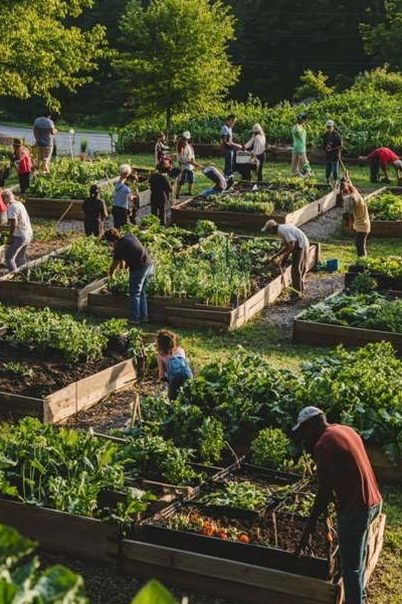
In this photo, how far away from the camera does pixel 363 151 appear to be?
27489 mm

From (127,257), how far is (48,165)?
10.5m

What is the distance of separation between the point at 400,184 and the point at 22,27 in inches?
331

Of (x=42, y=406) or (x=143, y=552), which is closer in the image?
(x=143, y=552)

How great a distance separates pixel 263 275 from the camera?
1696cm

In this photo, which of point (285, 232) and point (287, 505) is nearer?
point (287, 505)

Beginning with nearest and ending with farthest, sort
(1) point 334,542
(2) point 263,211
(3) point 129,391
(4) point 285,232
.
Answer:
(1) point 334,542, (3) point 129,391, (4) point 285,232, (2) point 263,211

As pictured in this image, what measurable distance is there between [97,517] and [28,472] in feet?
2.24

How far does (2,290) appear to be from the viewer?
1645 centimetres

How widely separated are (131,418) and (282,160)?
17517 millimetres

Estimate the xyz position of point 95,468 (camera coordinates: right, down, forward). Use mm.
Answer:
(-858, 1360, 9183)

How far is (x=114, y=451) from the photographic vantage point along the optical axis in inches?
363

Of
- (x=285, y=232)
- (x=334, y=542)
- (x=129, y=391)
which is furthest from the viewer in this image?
(x=285, y=232)

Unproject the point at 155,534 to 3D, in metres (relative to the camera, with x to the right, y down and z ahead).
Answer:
(-0.34, 1.74, 8.45)

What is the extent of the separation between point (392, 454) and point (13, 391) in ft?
13.8

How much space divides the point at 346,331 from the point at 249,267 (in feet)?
8.67

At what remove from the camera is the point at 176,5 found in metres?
31.9

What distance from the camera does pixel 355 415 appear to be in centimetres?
1041

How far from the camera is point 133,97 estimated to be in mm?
39070

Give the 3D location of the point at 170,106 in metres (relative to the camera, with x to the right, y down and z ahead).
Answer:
(-0.86, -5.50, 31.54)

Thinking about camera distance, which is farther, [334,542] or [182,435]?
[182,435]

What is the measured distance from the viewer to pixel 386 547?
904cm

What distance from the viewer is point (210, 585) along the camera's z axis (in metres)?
8.15
